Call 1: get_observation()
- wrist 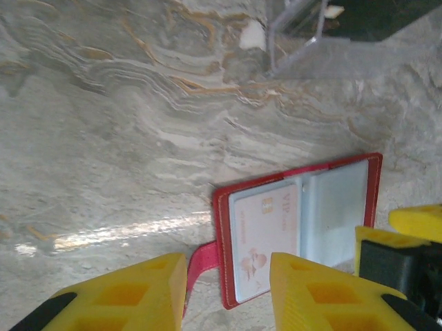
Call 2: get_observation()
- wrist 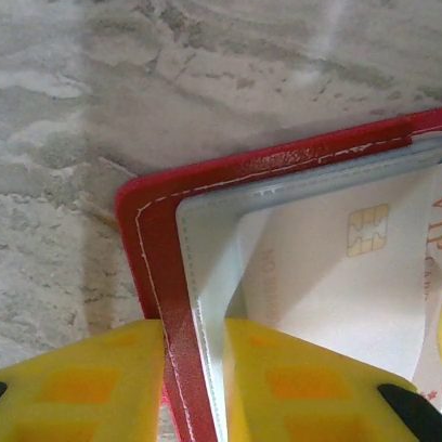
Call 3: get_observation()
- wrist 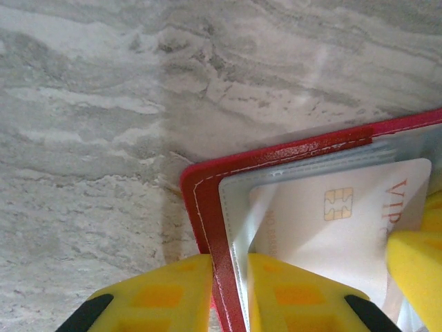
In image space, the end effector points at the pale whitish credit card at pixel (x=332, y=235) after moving up.
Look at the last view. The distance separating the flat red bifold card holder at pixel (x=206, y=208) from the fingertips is 27 millimetres.
